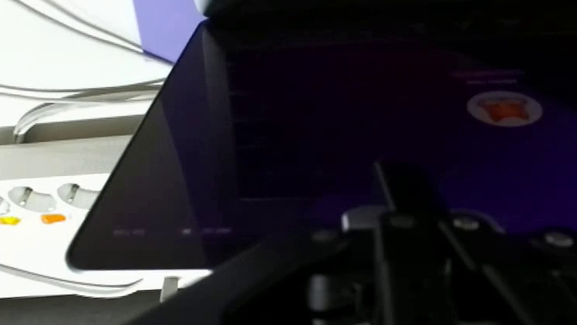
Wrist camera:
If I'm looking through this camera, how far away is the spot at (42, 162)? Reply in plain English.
The spot at (42, 162) appears at a camera distance of 43.9 centimeters.

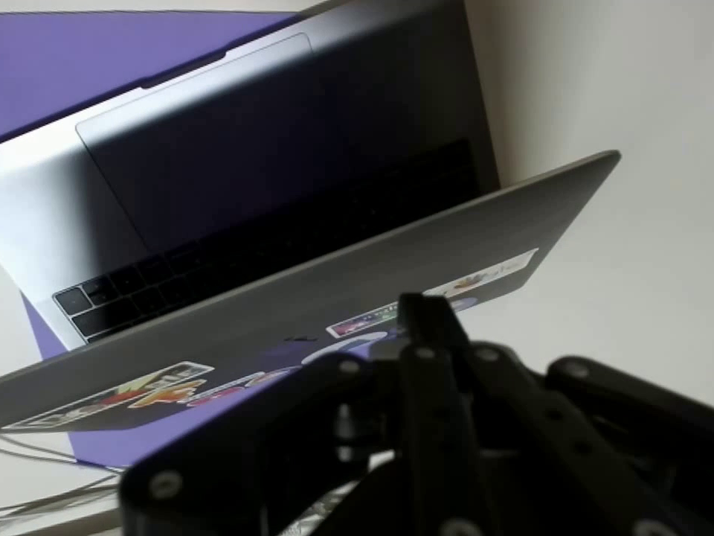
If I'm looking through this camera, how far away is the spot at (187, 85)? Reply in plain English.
The spot at (187, 85) appears at a camera distance of 29.1 centimeters.

